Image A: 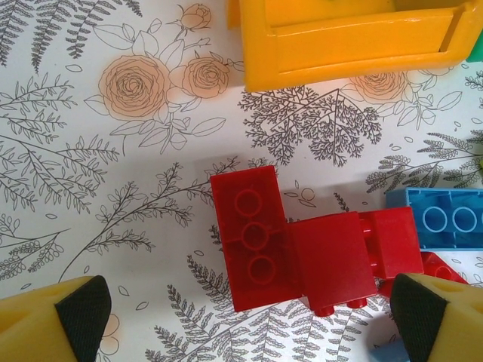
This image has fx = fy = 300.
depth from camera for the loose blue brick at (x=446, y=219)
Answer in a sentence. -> The range from the camera to the loose blue brick at (x=446, y=219) is 15 cm.
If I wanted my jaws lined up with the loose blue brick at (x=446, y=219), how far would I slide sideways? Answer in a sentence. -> Measured sideways from the fingers, the position of the loose blue brick at (x=446, y=219) is 10 cm to the right.
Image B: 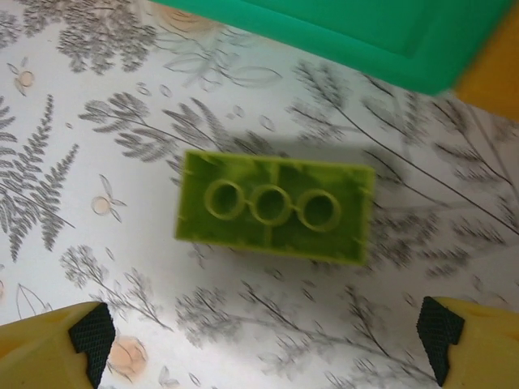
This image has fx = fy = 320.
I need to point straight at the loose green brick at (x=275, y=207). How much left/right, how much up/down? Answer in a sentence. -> To face the loose green brick at (x=275, y=207) head-on, the hand should translate 0 cm to the right and 2 cm up.
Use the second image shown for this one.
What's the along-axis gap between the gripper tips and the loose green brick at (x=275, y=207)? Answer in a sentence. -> Depth-wise, along the approach, the loose green brick at (x=275, y=207) lies in front of the fingers by 3 cm.
